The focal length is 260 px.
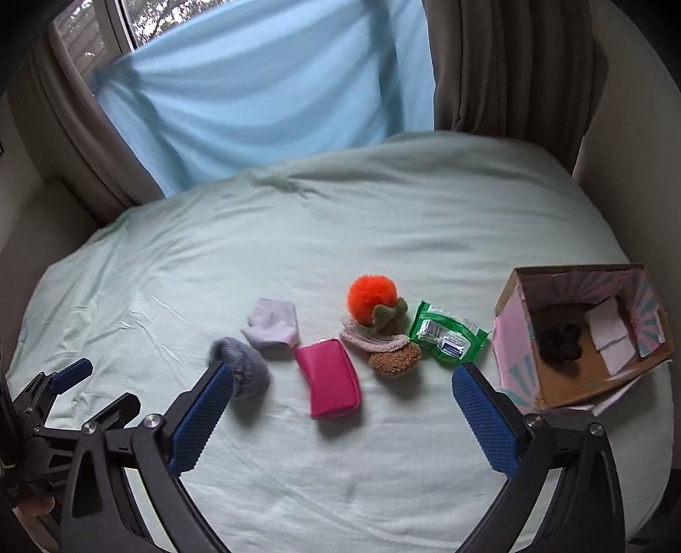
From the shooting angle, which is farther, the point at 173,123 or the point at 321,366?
the point at 173,123

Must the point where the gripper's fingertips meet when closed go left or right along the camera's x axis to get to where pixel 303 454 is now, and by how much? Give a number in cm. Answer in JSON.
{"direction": "left", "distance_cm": 5.0}

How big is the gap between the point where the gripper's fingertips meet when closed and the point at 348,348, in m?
0.239

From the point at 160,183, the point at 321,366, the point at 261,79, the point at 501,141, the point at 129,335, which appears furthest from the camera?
the point at 160,183

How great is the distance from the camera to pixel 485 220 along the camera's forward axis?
0.433 m

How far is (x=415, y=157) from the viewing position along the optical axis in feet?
1.743

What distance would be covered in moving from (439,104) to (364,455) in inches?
32.40

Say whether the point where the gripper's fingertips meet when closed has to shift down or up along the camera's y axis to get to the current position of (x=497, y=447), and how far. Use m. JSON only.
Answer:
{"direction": "down", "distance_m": 0.017}

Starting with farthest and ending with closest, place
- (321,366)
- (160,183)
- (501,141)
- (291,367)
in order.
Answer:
(160,183) → (501,141) → (291,367) → (321,366)

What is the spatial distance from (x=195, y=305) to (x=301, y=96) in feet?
2.427

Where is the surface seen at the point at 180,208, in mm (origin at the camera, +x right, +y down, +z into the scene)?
(-510, -265, 692)

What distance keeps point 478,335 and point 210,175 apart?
1113mm

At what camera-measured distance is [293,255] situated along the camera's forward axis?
0.480 metres

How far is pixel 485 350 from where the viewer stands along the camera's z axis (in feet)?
1.046

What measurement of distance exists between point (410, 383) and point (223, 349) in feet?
0.820

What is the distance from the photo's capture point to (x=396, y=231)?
462 mm

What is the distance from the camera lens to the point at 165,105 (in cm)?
63.5

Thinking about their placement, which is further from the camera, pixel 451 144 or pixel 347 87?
pixel 347 87

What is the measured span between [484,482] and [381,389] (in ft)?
0.634

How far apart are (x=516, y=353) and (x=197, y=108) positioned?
3.713 ft

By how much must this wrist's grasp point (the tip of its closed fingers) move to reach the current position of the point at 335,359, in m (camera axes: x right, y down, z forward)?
(-0.008, 0.049, 0.195)

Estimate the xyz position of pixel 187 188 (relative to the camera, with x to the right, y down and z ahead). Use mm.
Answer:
(-700, -469, 977)

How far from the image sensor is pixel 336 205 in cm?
53.4

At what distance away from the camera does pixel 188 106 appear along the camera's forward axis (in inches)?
26.16

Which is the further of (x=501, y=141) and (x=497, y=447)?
(x=501, y=141)

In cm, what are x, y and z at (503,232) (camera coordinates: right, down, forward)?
(30.2, -11.1, 41.1)

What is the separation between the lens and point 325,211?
0.530 meters
